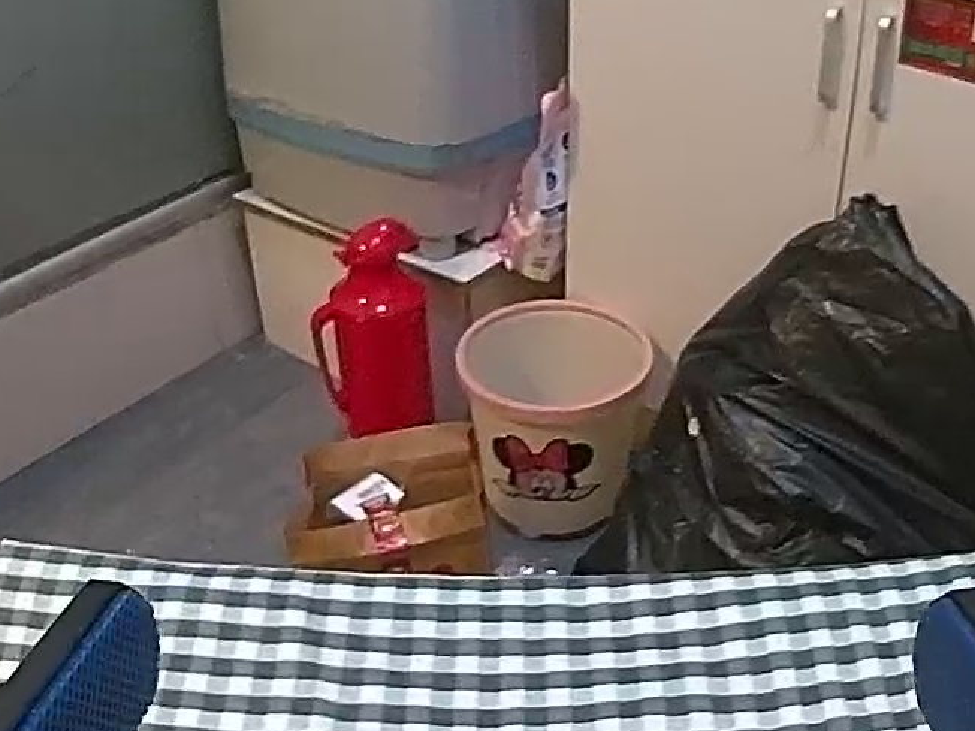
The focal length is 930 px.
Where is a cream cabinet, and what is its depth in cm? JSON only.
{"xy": [886, 84], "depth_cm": 82.9}
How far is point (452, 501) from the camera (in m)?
0.871
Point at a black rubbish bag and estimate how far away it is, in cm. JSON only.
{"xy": [824, 395], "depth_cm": 85.8}
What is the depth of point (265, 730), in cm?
35.3
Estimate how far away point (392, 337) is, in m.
1.107
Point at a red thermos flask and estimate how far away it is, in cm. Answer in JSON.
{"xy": [367, 329], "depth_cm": 109.4}
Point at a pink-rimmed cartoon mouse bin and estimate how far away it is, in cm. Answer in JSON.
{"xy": [555, 410], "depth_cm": 101.7}
